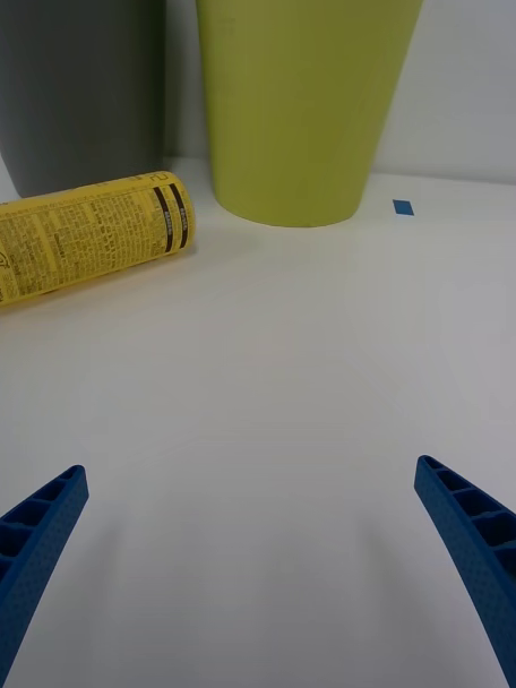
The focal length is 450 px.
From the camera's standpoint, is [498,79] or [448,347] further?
[498,79]

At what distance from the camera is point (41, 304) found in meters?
0.310

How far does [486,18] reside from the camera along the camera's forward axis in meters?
0.454

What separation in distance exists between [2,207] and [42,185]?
15.8cm

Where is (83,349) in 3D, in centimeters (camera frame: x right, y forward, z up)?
(-11.0, 27.8, -0.3)

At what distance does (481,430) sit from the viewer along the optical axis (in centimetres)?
24.7

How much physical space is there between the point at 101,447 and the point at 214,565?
8.3cm

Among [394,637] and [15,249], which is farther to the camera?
[15,249]

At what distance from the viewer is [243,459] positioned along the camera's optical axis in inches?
8.78

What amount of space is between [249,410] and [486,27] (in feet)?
1.589

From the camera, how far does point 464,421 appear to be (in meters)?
0.252

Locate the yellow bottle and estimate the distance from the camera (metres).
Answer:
[85, 240], 0.298 metres

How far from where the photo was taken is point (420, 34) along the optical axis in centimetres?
46.5

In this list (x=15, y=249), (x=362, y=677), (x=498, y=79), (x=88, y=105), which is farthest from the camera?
(x=498, y=79)

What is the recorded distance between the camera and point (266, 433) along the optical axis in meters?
0.237

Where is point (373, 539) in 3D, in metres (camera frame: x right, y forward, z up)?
(0.051, 0.195, -0.086)

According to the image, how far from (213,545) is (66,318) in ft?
0.620

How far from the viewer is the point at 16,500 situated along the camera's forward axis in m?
0.198
